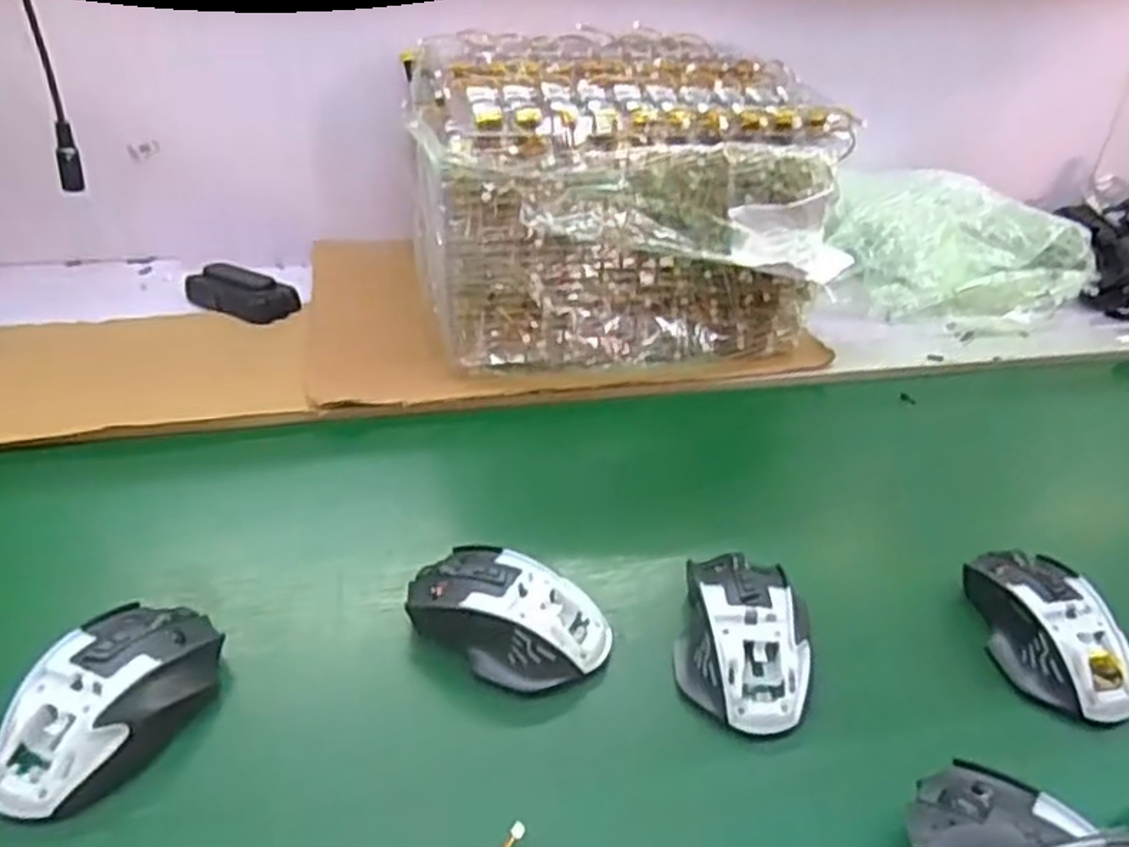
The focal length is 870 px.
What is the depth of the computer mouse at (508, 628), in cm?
48.7
